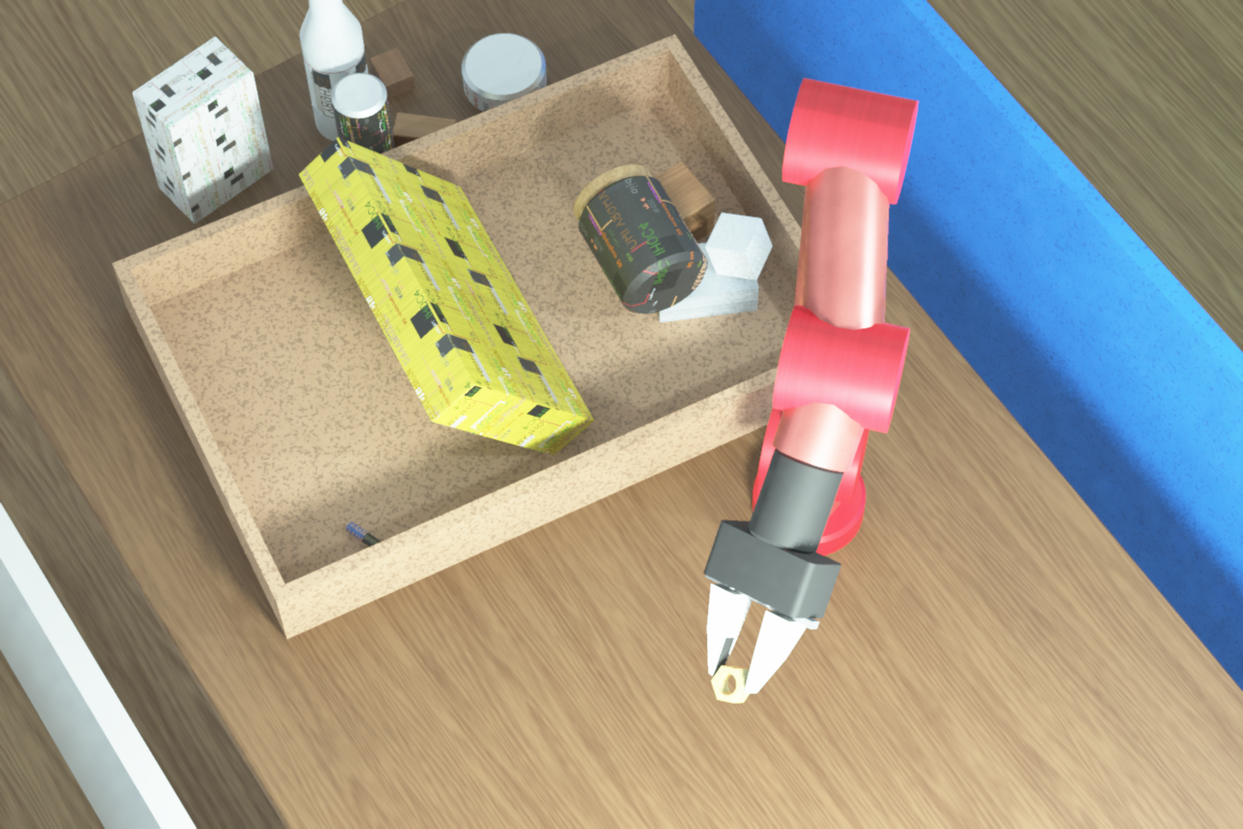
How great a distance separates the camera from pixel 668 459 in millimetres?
2461

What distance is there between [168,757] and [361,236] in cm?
95.4

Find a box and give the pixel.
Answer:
(445, 300)

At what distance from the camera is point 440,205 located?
2.522 m

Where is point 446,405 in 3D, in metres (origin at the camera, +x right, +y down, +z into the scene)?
(-0.154, -0.008, 2.317)

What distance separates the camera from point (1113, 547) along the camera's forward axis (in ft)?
7.976

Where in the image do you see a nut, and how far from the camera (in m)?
(722, 683), 1.987 m

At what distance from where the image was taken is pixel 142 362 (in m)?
2.539

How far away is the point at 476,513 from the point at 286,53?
4.667 feet

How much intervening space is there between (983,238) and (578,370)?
48.0 centimetres

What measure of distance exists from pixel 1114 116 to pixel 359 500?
1.505m

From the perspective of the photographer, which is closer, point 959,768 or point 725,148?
point 959,768

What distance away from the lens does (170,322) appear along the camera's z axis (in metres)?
2.558

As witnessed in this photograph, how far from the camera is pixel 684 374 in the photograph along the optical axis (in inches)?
99.36

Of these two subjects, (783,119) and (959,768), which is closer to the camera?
(959,768)

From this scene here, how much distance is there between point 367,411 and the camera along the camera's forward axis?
250.7cm

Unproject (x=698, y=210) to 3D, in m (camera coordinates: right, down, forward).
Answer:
(0.075, -0.197, 2.554)

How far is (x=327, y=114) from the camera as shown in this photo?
8.622 ft

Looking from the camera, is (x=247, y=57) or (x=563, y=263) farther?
(x=247, y=57)
